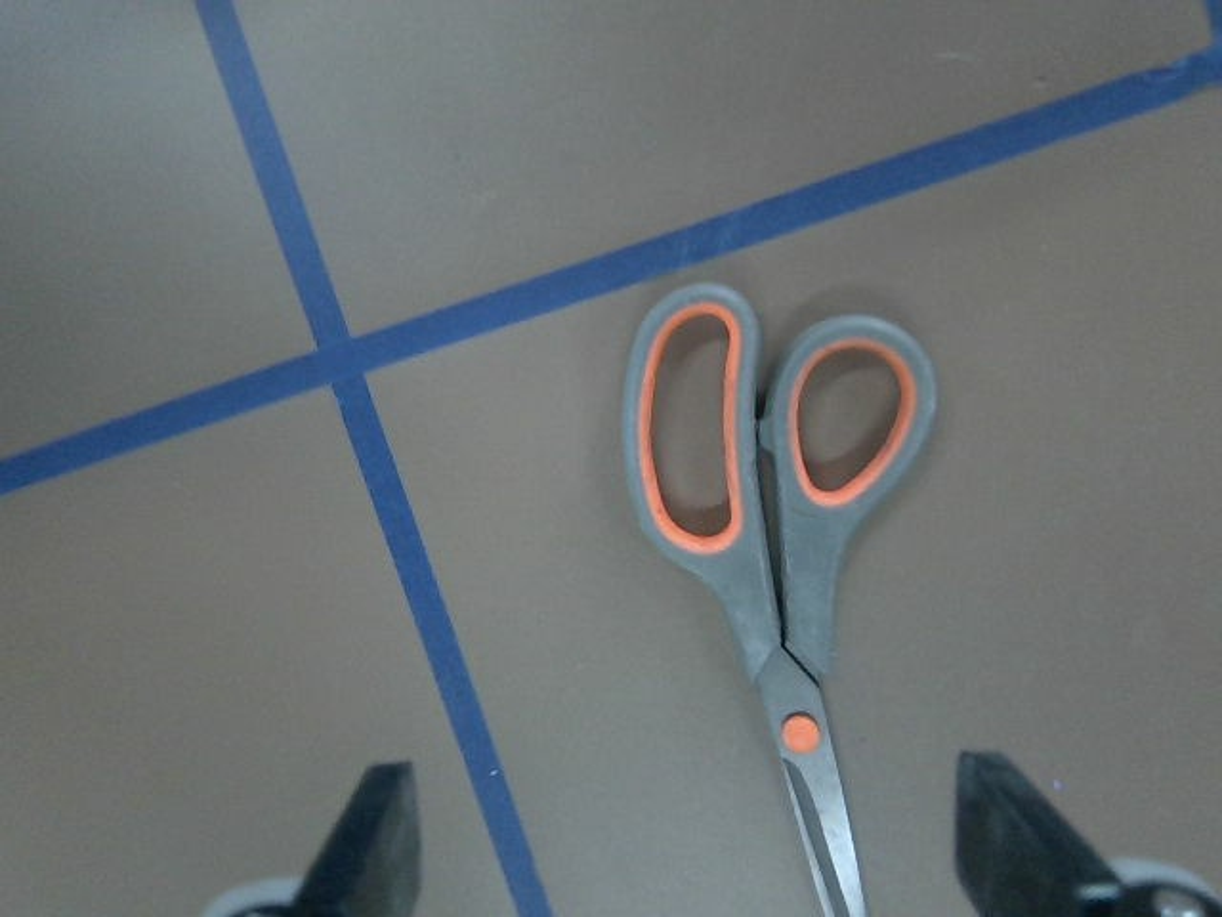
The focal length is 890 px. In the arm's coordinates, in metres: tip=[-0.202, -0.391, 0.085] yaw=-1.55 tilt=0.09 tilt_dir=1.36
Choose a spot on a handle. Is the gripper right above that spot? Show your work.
Handle: pixel (728, 558)
Spot straight below the gripper: (689, 645)
Error right in the image ≈ 0.011 m
Error up in the image ≈ 0.026 m
Image right, in the arm's axes = (cos(yaw), sin(yaw)) = (cos(-1.55), sin(-1.55)) = (0.021, -1.000)
Image up, in the arm's axes = (-sin(yaw), cos(yaw)) = (1.000, 0.021)
Move = error right · image right + error up · image up = 0.011 · (0.021, -1.000) + 0.026 · (1.000, 0.021) = (0.026, -0.010) m
Goal = tip + move = (-0.202, -0.391) + (0.026, -0.010) = (-0.176, -0.401) m
Length of the move = √(0.026² + (-0.010)²) = 0.028 m
Lined up (within 0.02 m)? 0.028 ≥ 0.02, so no
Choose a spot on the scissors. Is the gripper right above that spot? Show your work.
Scissors: pixel (783, 629)
Spot straight below the gripper: (689, 645)
Error right in the image ≈ 0.025 m
Error up in the image ≈ 0.005 m
Image right, in the arm's axes = (cos(yaw), sin(yaw)) = (cos(-1.55), sin(-1.55)) = (0.021, -1.000)
Image up, in the arm's axes = (-sin(yaw), cos(yaw)) = (1.000, 0.021)
Move = error right · image right + error up · image up = 0.025 · (0.021, -1.000) + 0.005 · (1.000, 0.021) = (0.006, -0.025) m
Goal = tip + move = (-0.202, -0.391) + (0.006, -0.025) = (-0.196, -0.416) m
Length of the move = √(0.006² + (-0.025)²) = 0.026 m
Lined up (within 0.02 m)? 0.026 ≥ 0.02, so no
